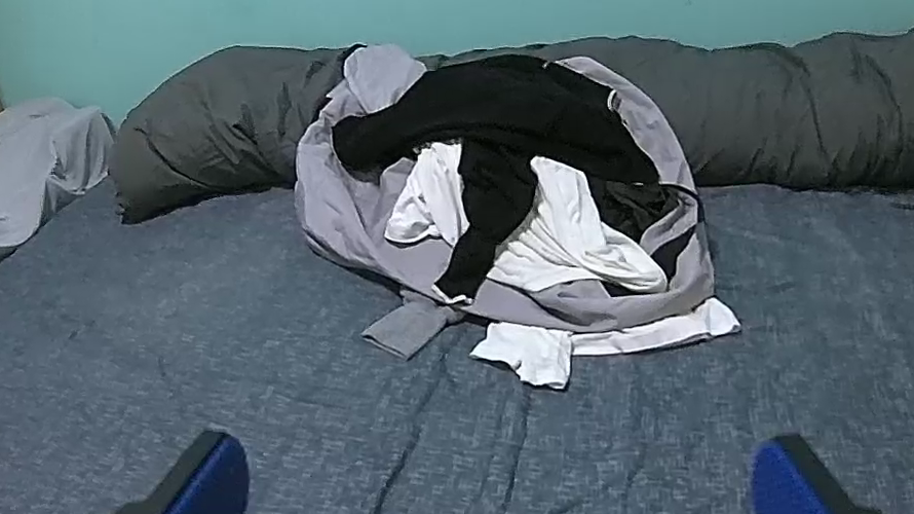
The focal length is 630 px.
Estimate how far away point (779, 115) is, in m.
0.903
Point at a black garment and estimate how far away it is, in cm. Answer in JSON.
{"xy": [511, 105], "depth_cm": 81.4}
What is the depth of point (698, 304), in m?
0.706
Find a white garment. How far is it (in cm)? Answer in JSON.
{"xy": [540, 356], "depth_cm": 66.7}
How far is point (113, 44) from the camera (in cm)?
137.8
